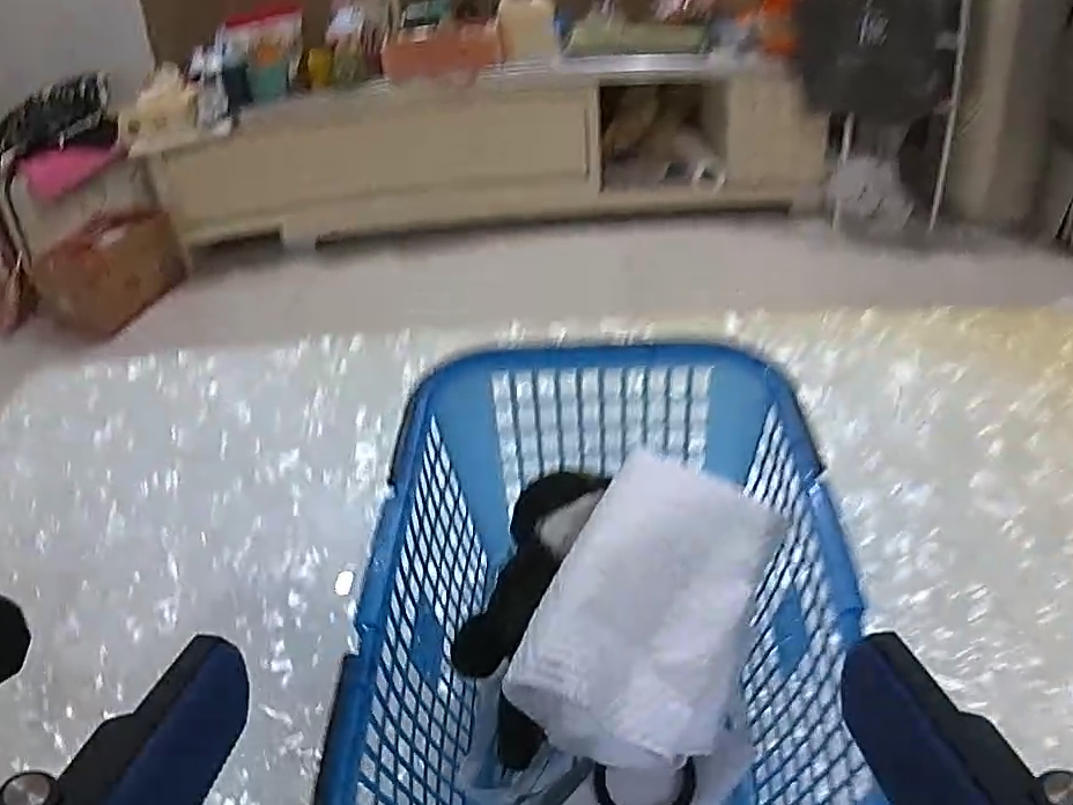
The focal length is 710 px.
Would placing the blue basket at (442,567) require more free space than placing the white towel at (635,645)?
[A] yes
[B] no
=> A
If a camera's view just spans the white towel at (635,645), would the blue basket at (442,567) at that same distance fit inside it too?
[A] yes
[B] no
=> B
